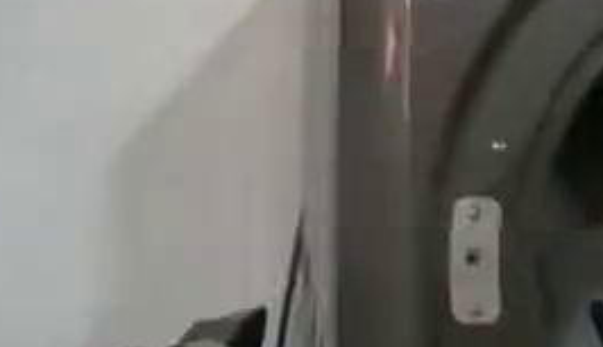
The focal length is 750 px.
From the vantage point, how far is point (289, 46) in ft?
3.886

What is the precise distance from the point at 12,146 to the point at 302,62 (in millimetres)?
441

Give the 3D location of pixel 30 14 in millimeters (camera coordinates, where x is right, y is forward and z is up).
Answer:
(-396, 1164, 237)

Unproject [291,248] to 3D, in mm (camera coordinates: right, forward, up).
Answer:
(-11, 1176, -114)

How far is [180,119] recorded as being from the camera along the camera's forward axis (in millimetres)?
1170

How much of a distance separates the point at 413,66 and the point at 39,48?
82.1 cm

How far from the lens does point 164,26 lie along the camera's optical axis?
1173mm

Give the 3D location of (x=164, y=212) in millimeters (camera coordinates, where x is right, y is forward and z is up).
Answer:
(-200, 1163, -56)

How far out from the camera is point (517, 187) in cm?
50.8

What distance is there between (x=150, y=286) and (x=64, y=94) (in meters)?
0.313

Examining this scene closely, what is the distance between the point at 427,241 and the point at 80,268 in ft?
2.531

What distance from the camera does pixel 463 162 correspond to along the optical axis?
1.641 ft

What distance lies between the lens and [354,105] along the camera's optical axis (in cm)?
50.9

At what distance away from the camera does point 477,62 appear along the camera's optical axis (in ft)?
1.621

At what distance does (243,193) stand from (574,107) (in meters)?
0.720

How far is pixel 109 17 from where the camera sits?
1170 millimetres

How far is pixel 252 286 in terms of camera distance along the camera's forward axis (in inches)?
45.95

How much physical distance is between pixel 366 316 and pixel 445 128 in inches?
5.46
